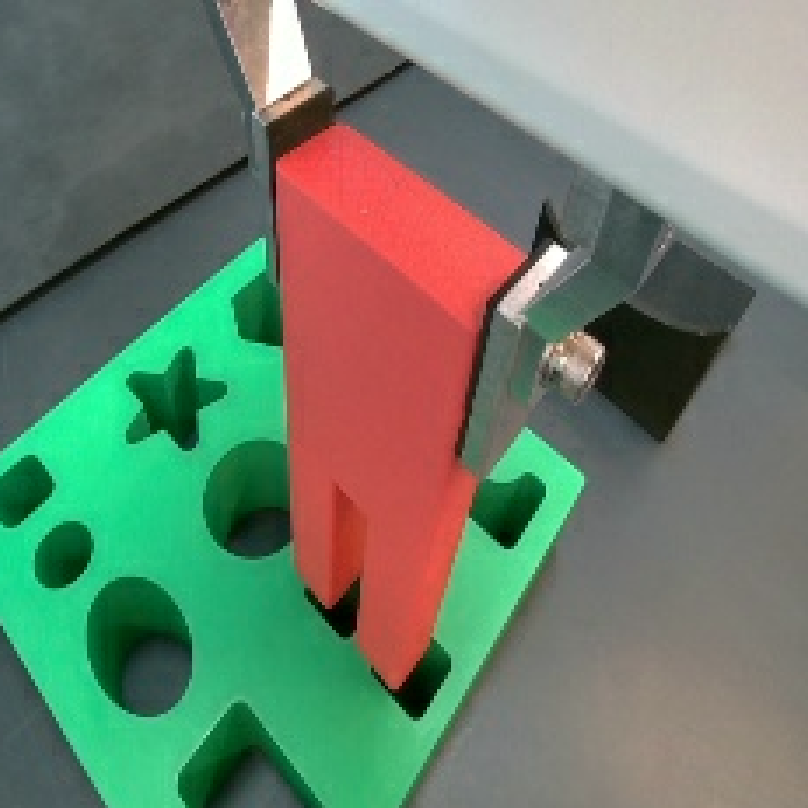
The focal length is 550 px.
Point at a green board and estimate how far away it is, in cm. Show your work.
Pixel: (113, 522)
Endpoints: (22, 438), (442, 729)
Size in the image = sqrt((442 - 22)^2 + (729 - 438)^2) = 511 px
Real size: about 23.3 cm
Depth = focal length * real size / size in the image = 550 * 23.3 / 511 = 25.1 cm
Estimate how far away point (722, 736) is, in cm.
26.9
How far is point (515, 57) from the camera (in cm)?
7.1
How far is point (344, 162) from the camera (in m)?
0.134
